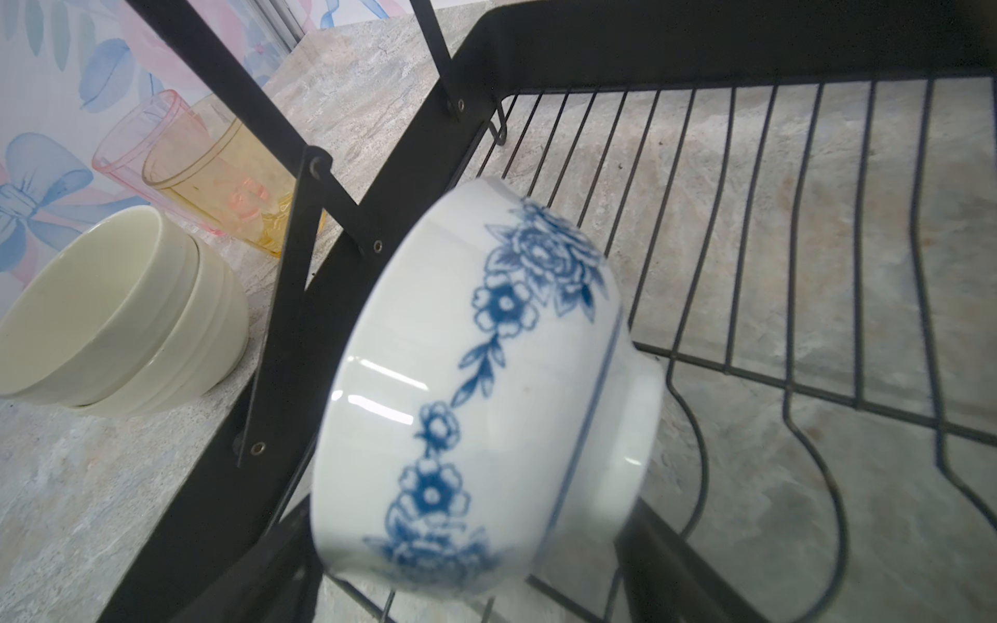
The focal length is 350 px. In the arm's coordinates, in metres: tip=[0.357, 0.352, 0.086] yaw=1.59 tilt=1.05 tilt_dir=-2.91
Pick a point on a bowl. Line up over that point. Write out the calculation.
Bowl: at (489, 422)
Where the gripper would land: (467, 511)
Error right in the image ~ 0.019 m
Error up in the image ~ 0.010 m
Image right, in the arm's axes = (cos(yaw), sin(yaw)) = (cos(1.59), sin(1.59)) = (-0.019, 1.000)
Image up, in the arm's axes = (-sin(yaw), cos(yaw)) = (-1.000, -0.019)
Move = error right * image right + error up * image up = 0.019 * (-0.019, 1.000) + 0.010 * (-1.000, -0.019) = (-0.010, 0.019) m
Goal = tip + move = (0.357, 0.352) + (-0.010, 0.019) = (0.347, 0.371) m
Length of the move = sqrt((-0.010)**2 + 0.019**2) = 0.021 m
Already lined up (within 0.02 m)? 0.021 >= 0.02, so no
